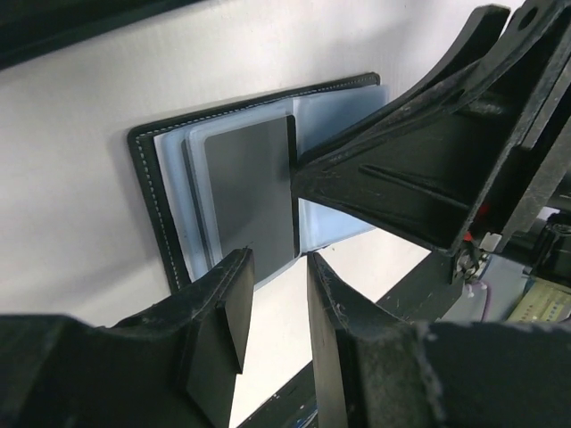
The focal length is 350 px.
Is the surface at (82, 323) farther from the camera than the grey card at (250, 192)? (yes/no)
no
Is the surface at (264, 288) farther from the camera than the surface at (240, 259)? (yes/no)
yes
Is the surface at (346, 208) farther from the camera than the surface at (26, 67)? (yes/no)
yes
